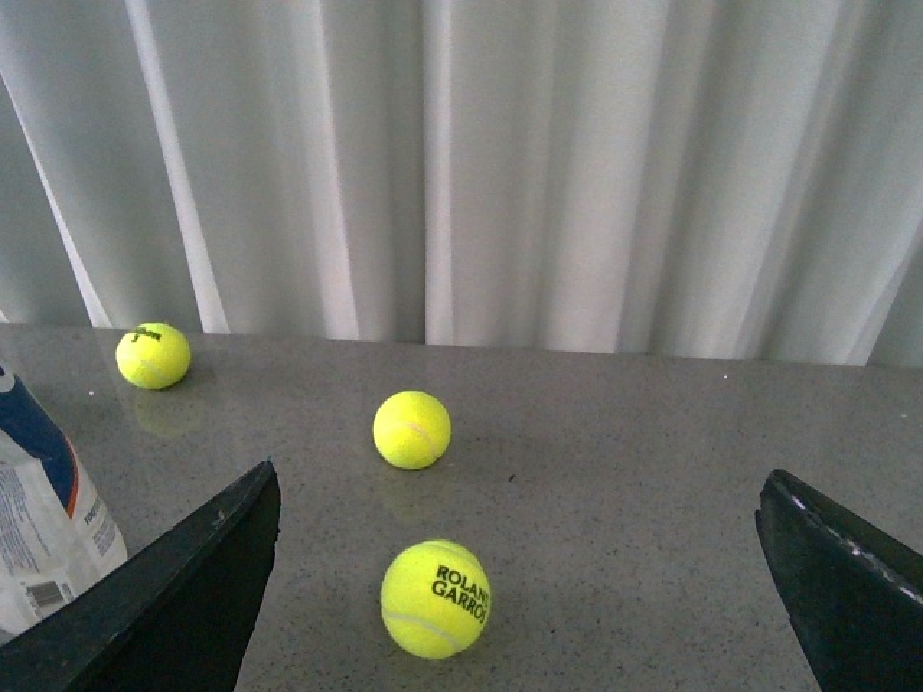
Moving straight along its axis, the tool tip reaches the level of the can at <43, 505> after 4.8in.
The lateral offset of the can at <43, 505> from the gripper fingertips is 8.2in to the left.
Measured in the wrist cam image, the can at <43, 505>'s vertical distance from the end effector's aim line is 5.1in down.
